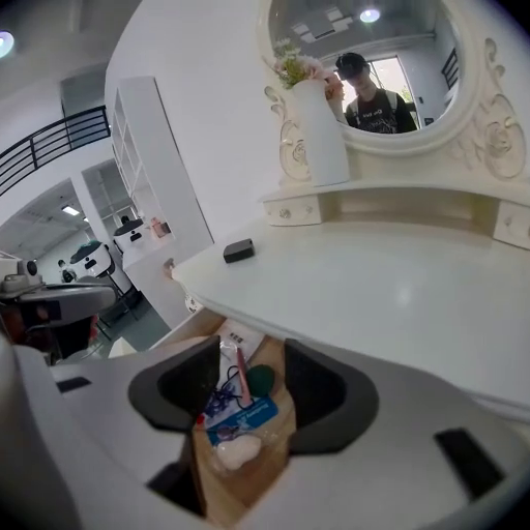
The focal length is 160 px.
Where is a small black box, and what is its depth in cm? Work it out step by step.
Pixel: (239, 249)
Opposite edges: (224, 255), (253, 246)
Apparent size = √((253 − 224)² + (255 − 246)²) = 30 px
Actual size ≈ 6.4 cm
Distance = focal length × actual size ÷ apparent size = 160 × 6.4 ÷ 30 = 34.1 cm
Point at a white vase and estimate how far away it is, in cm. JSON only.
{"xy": [318, 134], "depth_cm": 26.3}
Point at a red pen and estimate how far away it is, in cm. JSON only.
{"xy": [241, 371], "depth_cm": 24.2}
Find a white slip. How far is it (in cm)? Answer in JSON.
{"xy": [239, 339], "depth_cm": 30.6}
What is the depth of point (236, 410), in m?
0.192
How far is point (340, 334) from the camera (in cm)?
12.9
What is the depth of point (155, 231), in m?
1.245
